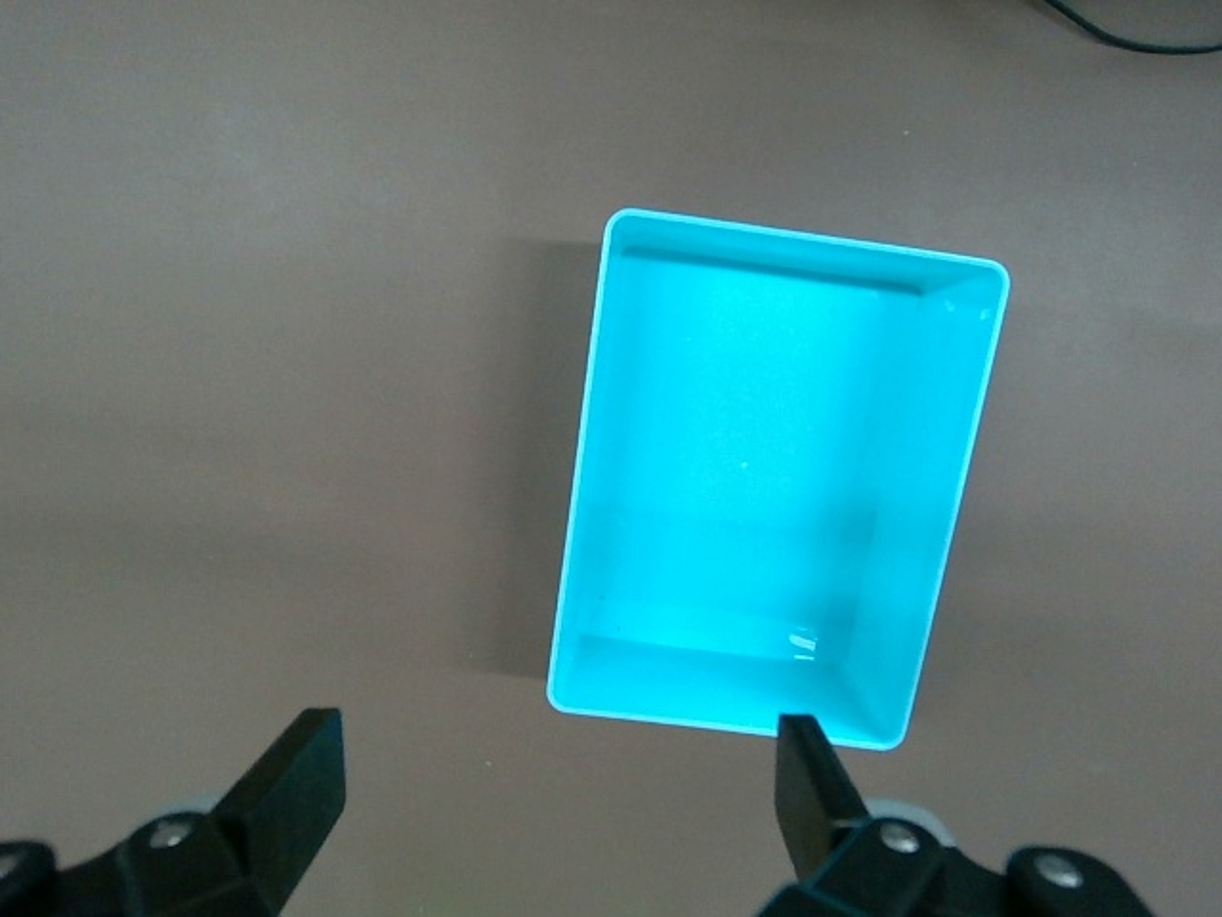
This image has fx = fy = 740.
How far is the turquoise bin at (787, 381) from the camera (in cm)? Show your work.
Physical size ≈ 25.9 cm
Opposite edges: (578, 457), (956, 509)
Size in pixels = √((956 − 578)² + (509 − 457)²) = 382 px
Distance = focal length × physical size ÷ size in pixels = 740 × 25.9 ÷ 382 = 50.2 cm
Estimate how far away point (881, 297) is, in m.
0.53
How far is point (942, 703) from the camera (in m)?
0.59
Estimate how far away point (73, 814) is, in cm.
61.5
